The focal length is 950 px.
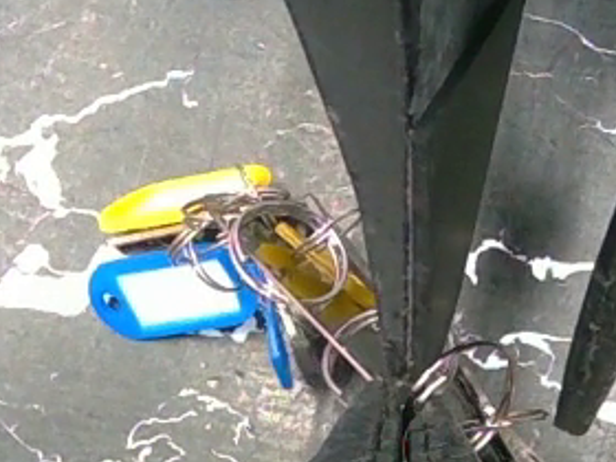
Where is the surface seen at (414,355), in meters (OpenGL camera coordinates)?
(0.016, -0.018, -0.135)

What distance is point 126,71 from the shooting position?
26.4 cm

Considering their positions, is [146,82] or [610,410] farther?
[146,82]

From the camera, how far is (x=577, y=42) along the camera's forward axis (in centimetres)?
24.7

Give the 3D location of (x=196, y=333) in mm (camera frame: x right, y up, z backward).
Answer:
(-28, -26, -247)

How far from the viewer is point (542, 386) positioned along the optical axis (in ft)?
0.762

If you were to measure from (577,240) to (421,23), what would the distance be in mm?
153

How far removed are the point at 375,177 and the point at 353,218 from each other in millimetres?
132

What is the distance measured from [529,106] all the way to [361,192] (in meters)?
0.140

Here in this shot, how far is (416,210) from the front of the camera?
0.384ft

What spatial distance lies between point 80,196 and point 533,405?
0.425 feet

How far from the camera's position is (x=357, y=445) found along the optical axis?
112 millimetres

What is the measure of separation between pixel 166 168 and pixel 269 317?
0.053 metres

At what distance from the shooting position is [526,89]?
0.809ft

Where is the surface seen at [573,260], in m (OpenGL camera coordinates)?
(0.068, -0.008, -0.236)

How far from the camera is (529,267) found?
0.238m

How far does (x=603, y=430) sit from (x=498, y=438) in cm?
2.8

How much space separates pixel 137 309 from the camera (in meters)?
0.240

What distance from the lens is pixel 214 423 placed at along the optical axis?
0.242 metres

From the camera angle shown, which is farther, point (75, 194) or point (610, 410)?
point (75, 194)
